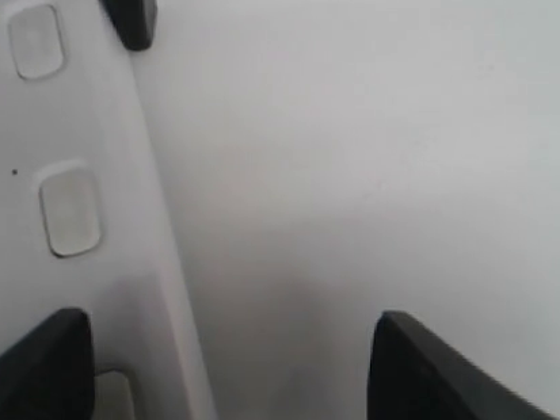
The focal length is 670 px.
what is the distance from camera to the spot at pixel x=212, y=394 minus the distance to the spot at pixel x=45, y=329
Roughly 4.2 cm farther from the camera.
The spot at pixel x=319, y=103 closer than the spot at pixel x=144, y=359?
nope
Of the spot at pixel x=223, y=412 and the spot at pixel x=167, y=106, which one is farther from the camera?
I think the spot at pixel x=167, y=106.
I'm wondering how far the spot at pixel x=45, y=329 is from the spot at pixel x=223, y=412.
About 5.5 cm.
What's the camera depth reading for the spot at pixel x=419, y=128?
That's 16.2 cm.
